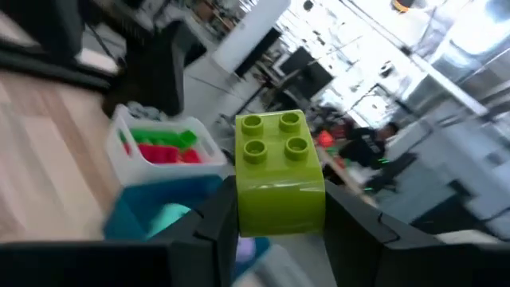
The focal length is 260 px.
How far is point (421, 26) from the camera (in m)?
3.551
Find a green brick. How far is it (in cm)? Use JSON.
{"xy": [279, 168], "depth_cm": 9.6}
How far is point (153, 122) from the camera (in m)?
0.507
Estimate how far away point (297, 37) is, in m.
4.923
